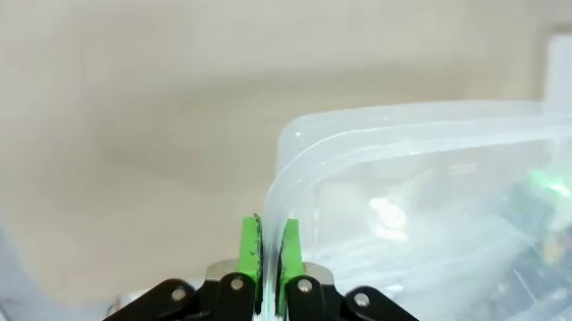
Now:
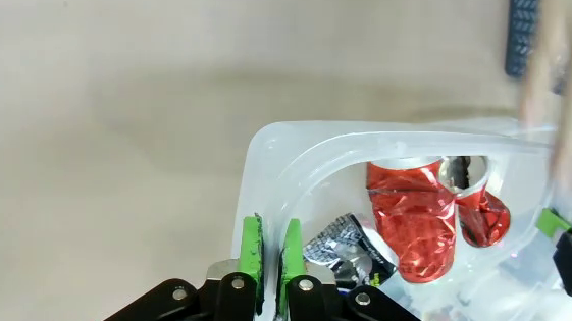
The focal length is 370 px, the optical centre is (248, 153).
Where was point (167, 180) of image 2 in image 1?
[397, 76]
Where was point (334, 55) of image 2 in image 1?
out of view
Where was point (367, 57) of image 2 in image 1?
out of view
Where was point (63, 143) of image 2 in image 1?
[306, 42]
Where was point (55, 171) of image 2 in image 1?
[297, 73]
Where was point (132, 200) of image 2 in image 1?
[367, 98]
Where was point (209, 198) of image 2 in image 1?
[428, 93]
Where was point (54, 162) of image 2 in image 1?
[296, 63]
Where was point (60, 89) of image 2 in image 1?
out of view
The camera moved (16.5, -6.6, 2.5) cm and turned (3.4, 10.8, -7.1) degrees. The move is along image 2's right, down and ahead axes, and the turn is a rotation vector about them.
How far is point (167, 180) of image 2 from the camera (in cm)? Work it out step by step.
Match in image 1: (397, 76)
Lens distortion: too large to triangulate
Depth ~ 34.4 cm
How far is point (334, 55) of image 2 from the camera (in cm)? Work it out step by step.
Match in image 1: out of view, so can't triangulate
Depth ~ 35.6 cm
